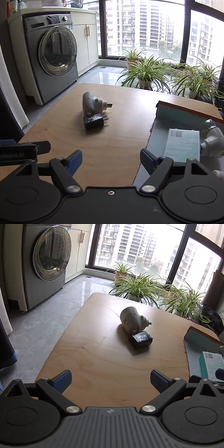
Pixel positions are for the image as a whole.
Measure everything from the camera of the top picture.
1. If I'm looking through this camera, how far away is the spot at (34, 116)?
37 inches.
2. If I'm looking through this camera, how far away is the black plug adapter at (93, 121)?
12 inches.
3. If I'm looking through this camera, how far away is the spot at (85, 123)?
12 inches.
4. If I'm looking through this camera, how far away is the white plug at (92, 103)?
13 inches.
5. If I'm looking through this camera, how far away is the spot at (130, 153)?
10 inches.
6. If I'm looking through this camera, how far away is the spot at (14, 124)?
22 inches.
